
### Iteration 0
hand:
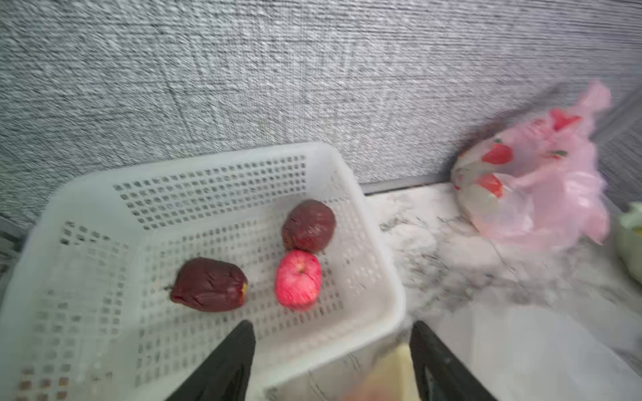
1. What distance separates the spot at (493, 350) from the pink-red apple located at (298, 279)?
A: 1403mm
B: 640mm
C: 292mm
C
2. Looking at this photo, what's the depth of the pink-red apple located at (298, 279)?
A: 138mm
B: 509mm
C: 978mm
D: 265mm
D
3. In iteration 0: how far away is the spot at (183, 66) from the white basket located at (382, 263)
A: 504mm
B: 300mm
B

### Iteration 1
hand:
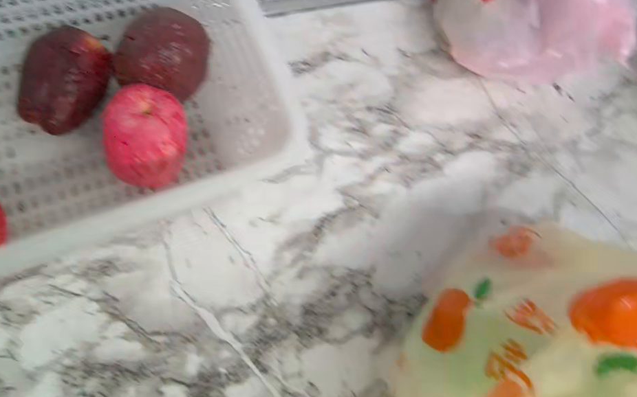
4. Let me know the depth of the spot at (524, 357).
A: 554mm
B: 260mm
B
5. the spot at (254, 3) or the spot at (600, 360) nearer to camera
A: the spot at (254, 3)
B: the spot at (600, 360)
B
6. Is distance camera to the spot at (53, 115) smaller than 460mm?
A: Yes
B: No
A
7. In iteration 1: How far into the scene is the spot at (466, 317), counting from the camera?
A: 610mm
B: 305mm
B
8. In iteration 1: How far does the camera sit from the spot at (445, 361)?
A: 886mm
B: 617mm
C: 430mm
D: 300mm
D
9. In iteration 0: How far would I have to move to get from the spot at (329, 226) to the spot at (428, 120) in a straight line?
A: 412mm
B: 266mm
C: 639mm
B
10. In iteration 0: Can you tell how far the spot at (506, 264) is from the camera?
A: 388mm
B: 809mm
A
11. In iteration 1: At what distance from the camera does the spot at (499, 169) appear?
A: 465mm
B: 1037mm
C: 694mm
A
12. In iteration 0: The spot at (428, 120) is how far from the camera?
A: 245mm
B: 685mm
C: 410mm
C
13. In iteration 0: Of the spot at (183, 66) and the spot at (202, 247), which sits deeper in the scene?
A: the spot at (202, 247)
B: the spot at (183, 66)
A
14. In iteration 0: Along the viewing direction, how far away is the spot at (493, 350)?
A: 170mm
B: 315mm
B
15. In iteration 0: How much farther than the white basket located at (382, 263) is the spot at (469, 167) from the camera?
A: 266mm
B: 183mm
B
